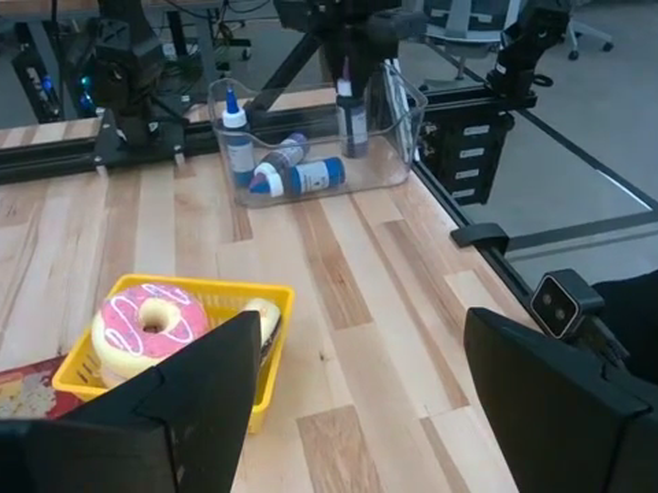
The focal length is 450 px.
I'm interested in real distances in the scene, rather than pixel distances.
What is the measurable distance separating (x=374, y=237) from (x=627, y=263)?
5.351ft

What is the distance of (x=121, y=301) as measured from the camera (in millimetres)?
336

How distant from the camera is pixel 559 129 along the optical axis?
8.553 feet

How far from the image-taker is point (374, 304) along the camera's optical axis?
43.2 cm

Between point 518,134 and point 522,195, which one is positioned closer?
point 522,195

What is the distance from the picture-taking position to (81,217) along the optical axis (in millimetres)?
551

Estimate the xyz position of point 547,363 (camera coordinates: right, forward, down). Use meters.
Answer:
(0.037, 0.074, 0.020)

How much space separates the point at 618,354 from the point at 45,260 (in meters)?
0.56

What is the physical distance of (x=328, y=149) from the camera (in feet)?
1.78

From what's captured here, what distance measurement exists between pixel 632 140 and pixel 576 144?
0.34 m

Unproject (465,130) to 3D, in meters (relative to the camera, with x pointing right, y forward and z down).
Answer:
(0.234, 0.765, -0.199)

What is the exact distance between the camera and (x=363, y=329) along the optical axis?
40.8 cm

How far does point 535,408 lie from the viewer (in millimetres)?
77

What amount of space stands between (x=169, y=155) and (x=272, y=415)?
1.409 ft

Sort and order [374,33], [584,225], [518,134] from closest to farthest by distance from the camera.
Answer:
[374,33]
[584,225]
[518,134]

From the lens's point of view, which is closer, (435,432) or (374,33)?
(435,432)

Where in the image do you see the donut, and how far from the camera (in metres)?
(147,326), 0.341 metres

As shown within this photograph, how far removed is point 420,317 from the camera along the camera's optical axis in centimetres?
41.8
